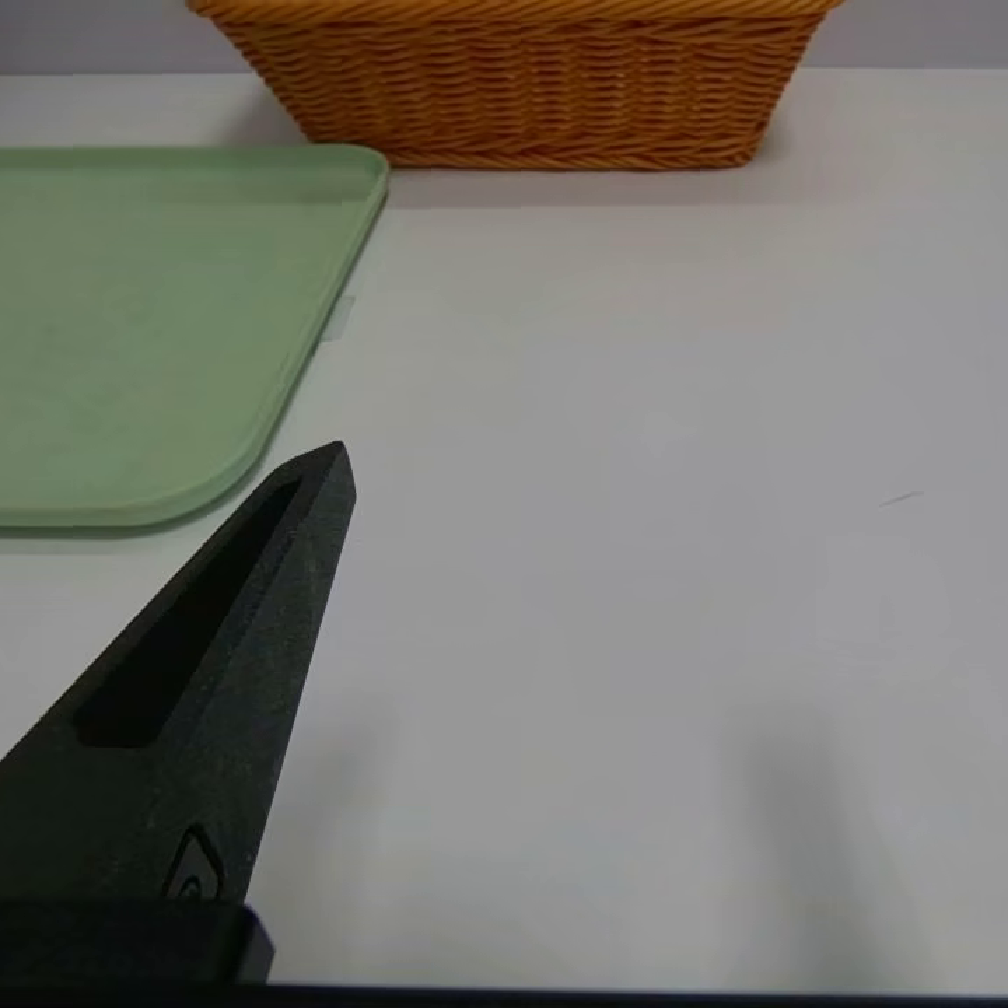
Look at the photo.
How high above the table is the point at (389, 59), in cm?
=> 5.7 cm
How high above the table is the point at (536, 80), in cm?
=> 4.6 cm
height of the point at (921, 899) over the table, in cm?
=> 0.0 cm
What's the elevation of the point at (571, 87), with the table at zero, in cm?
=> 4.3 cm
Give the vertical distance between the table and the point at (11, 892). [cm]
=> 12.0 cm
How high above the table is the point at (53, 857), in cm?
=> 11.9 cm
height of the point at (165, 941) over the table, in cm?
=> 12.2 cm
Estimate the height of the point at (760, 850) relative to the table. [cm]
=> 0.0 cm
